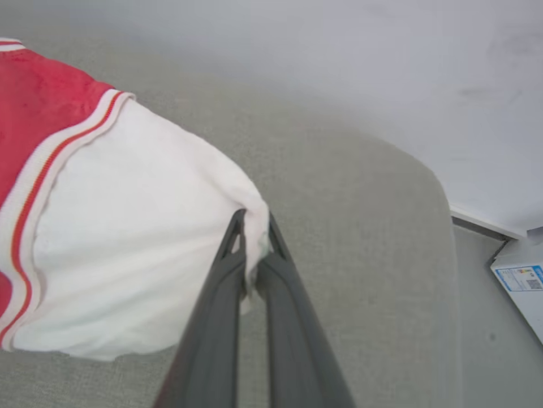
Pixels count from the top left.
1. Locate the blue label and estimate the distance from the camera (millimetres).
[526, 279], 765 mm
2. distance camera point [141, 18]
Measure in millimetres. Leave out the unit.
410
